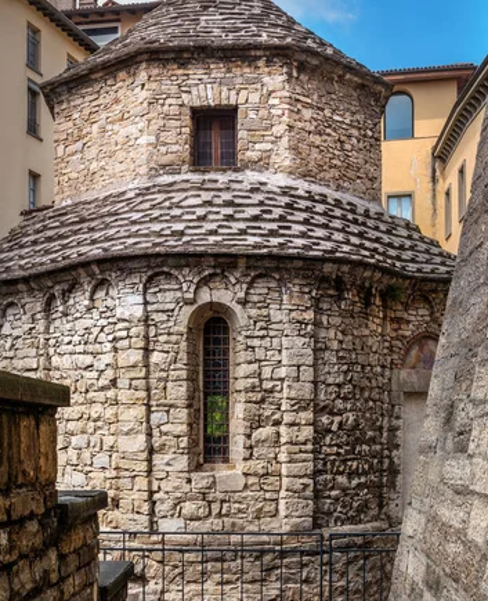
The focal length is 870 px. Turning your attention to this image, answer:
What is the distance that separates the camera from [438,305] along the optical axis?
1297 centimetres

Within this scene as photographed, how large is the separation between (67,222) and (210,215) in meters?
2.83

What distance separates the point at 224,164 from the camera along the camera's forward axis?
522 inches

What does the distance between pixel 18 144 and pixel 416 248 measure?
1324 cm

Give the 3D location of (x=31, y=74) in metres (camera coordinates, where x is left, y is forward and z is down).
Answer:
(5.87, 23.58, -6.23)

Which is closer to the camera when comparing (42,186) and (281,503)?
(281,503)

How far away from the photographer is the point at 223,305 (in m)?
11.1

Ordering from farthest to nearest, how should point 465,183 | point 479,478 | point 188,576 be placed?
1. point 465,183
2. point 188,576
3. point 479,478

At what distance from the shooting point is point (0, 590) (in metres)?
3.31

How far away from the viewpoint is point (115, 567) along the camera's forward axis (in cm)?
564

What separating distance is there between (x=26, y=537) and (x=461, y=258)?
9.50 feet

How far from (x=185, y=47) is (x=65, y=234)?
336 centimetres

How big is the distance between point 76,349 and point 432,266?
17.3 feet

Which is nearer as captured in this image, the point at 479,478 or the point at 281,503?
the point at 479,478

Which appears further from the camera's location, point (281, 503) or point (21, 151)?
point (21, 151)

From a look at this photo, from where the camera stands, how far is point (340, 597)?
36.6 feet

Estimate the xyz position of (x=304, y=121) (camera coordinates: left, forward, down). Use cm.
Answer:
(-94, 1333, -275)

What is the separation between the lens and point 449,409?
178 inches

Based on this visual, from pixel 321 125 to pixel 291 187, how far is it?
5.04ft

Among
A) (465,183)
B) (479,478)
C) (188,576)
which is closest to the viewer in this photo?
(479,478)

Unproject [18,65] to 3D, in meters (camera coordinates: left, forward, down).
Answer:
(6.05, 22.95, -6.29)

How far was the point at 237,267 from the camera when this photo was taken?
1102 centimetres

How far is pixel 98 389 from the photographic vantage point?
11394mm
